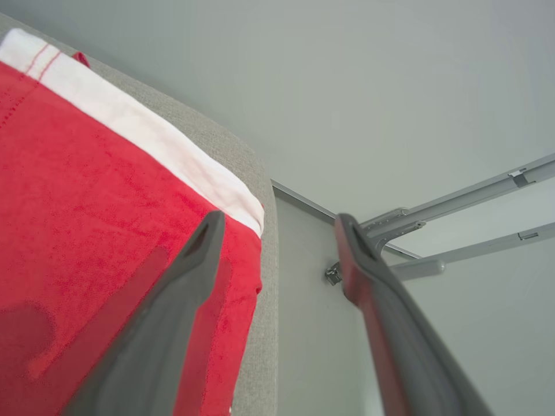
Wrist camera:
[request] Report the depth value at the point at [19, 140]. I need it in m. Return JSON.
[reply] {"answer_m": 0.14}
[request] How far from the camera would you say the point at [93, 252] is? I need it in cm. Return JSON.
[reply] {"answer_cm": 15}
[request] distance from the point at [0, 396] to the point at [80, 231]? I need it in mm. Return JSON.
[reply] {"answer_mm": 74}
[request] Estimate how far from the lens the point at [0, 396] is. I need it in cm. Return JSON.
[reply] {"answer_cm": 11}
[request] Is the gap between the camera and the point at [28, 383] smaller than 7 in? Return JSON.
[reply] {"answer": true}
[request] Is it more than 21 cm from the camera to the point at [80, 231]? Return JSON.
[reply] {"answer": false}
